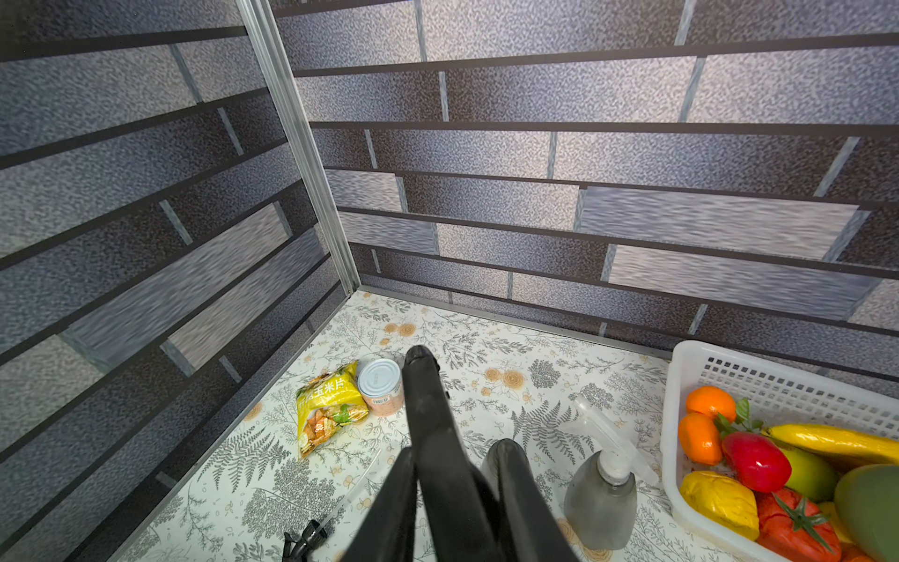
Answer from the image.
Query: Is the translucent white nozzle at (614, 464) found on the right side of the jaws from the camera's view? Write 1 for yes and 0 for no.
Result: 1
Query: How far ahead along the tool axis is the translucent white nozzle at (614, 464) from the TCP?
Result: about 14.9 centimetres
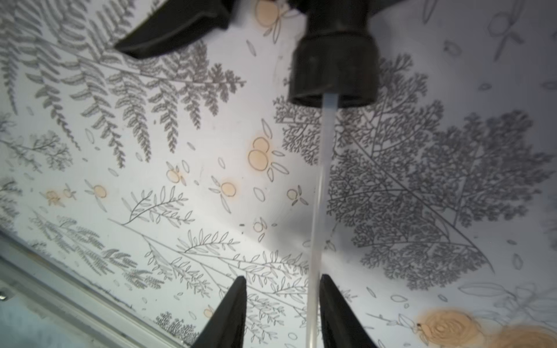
Query: Is the black spray nozzle at (333, 60) found on the right side of the jaws from the camera's view? Write 1 for yes and 0 for no.
Result: 1
Query: How far ahead along the tool axis is the black spray nozzle at (333, 60) from the TCP?
Result: about 0.9 centimetres
